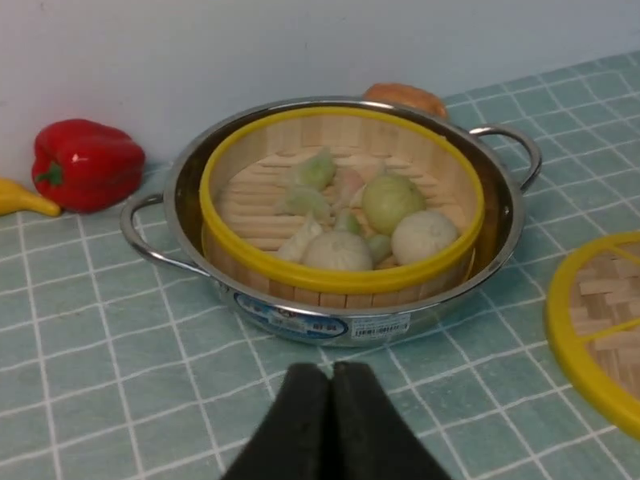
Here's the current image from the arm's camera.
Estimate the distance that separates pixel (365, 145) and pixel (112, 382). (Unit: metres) They're about 0.272 metres apart.
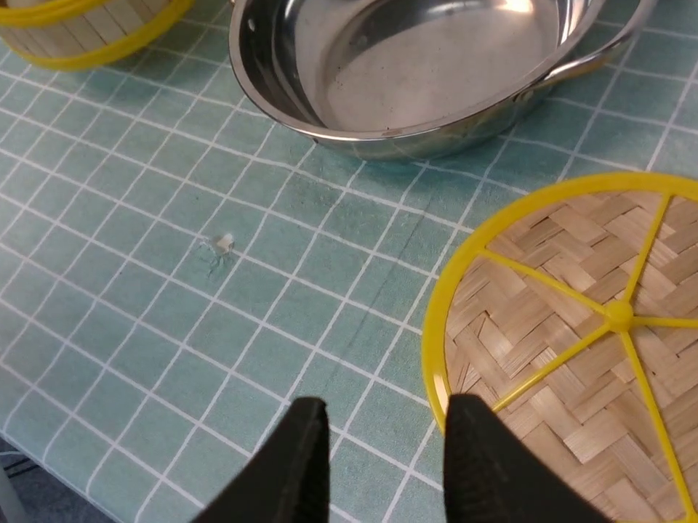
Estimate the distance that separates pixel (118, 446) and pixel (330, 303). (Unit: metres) They're about 0.174 metres apart.
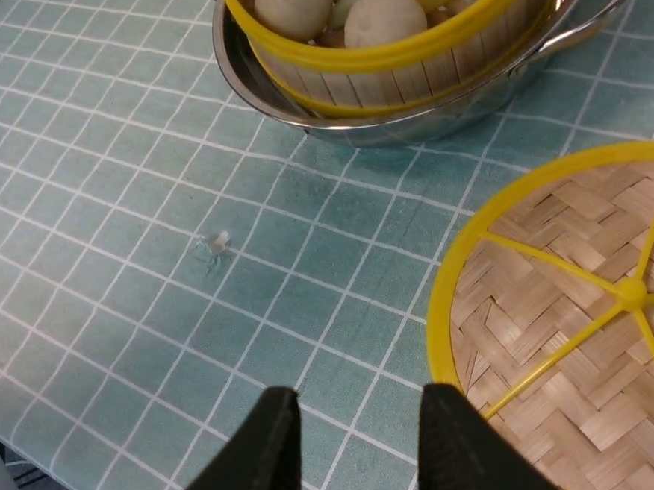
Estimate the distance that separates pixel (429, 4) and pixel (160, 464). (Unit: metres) They're about 0.342 metres apart.
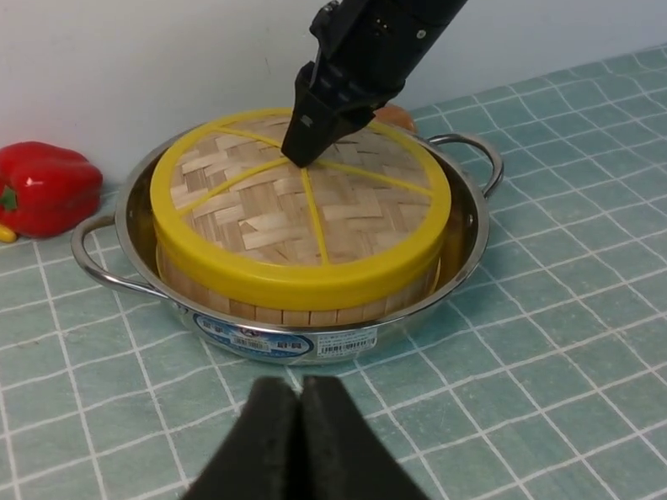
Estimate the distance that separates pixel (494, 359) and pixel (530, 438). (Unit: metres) They're about 0.061 metres apart.
